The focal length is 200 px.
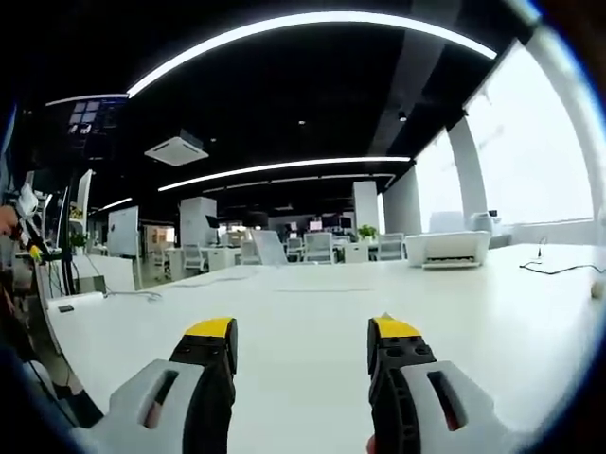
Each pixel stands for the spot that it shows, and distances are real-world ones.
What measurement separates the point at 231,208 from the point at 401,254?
15.742 ft

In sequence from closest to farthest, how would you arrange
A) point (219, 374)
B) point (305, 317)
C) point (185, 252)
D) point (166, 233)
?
1. point (219, 374)
2. point (305, 317)
3. point (185, 252)
4. point (166, 233)

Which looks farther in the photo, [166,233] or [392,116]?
[166,233]

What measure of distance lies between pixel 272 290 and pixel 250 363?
40.5 centimetres

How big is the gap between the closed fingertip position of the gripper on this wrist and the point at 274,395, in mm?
122

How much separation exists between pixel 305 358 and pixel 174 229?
21.345ft

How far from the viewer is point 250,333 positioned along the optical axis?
0.305 m

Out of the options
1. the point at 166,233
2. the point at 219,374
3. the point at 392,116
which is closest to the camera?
the point at 219,374

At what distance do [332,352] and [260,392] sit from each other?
0.120 metres

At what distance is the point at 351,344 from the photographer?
0.833 ft

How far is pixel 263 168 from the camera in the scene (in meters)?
4.287

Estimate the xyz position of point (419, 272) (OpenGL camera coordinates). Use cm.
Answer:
(47.8, -17.5, -69.8)

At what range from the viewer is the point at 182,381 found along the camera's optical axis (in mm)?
46

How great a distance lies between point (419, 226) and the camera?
4.113 m

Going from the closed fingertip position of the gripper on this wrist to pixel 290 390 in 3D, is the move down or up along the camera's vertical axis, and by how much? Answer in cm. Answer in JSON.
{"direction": "down", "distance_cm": 11.3}

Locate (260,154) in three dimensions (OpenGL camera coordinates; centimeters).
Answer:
(-86.9, 158.2, -391.8)

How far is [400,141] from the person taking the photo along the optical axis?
3.426 m

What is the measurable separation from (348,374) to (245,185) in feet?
19.304

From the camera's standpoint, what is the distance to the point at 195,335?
0.261ft

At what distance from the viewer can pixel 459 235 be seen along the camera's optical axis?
66.2 cm

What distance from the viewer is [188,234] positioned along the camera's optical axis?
5445 mm

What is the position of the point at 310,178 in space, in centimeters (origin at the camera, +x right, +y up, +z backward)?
(21.9, 145.6, -549.0)

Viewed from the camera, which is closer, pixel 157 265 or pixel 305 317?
pixel 305 317

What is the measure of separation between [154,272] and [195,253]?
61.82 inches

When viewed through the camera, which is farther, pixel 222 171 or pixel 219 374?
pixel 222 171

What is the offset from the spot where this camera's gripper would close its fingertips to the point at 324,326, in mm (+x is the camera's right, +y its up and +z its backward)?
(29, -121, -204)

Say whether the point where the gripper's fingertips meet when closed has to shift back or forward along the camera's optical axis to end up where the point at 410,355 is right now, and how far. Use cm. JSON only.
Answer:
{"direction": "back", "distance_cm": 6.6}
